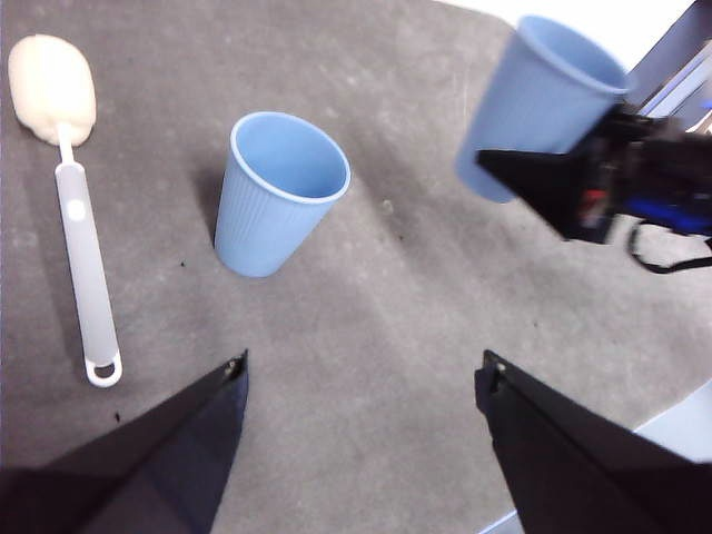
Of the surface at (176, 402) and the surface at (25, 145), the shallower in depth is the surface at (176, 402).
Of the surface at (556, 224) and the surface at (599, 455), the shallower in depth is the surface at (599, 455).
Of the surface at (512, 141) and the surface at (190, 115), the shallower in depth is the surface at (512, 141).
From the surface at (190, 115) to the surface at (599, 455) it is 47 cm.
The camera sees the surface at (585, 127) at a depth of 35 cm.
distance from the surface at (176, 402) to the surface at (585, 127) is roughly 33 cm
